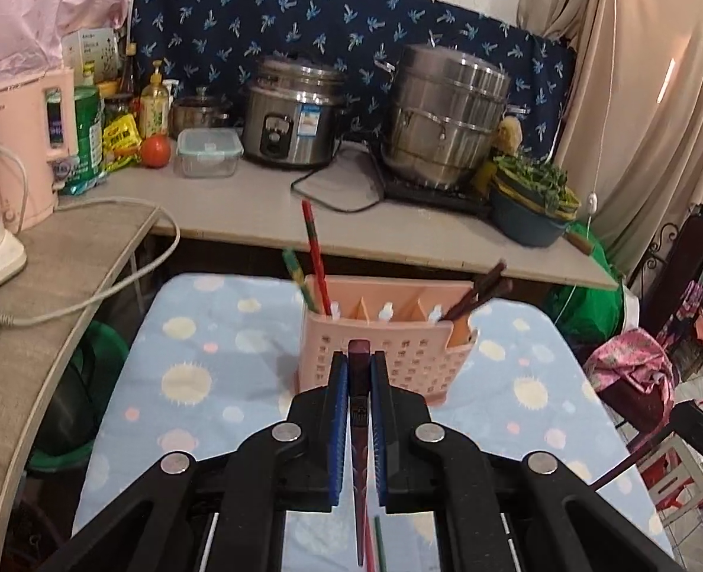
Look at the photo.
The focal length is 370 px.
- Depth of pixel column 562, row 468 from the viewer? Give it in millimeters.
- 62 millimeters
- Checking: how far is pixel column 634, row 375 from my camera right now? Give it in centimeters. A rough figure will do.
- 88 centimeters
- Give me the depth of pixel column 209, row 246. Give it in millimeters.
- 631 millimeters
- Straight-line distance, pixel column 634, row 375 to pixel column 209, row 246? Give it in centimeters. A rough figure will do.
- 124 centimeters
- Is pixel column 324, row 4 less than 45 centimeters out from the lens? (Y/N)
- N
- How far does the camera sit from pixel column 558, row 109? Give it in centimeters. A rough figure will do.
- 95 centimeters
